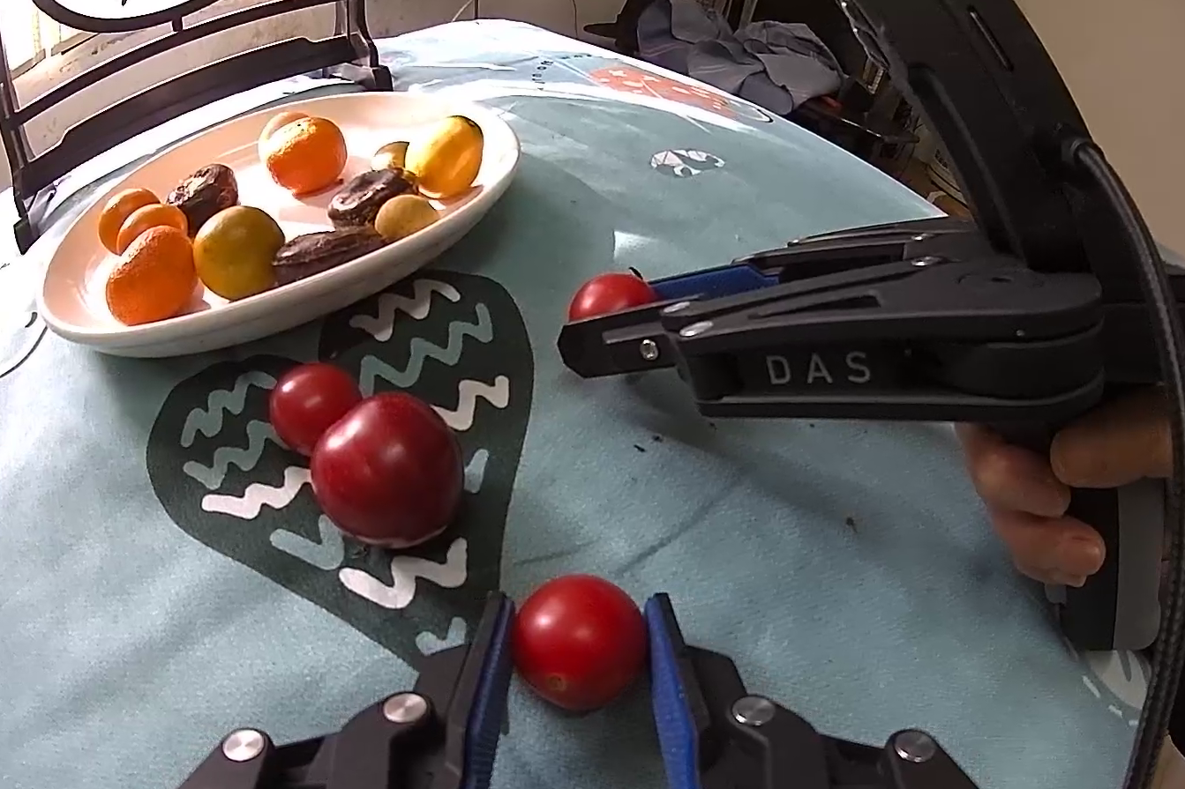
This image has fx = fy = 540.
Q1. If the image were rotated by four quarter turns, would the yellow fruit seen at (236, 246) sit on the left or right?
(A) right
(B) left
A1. B

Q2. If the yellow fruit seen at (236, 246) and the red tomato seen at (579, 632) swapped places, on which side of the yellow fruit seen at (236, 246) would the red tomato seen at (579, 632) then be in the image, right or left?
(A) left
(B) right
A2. A

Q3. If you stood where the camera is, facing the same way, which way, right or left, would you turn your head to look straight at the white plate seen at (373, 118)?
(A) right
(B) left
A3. B

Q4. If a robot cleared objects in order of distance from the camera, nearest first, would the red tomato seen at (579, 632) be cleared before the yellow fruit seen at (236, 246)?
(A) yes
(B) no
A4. A

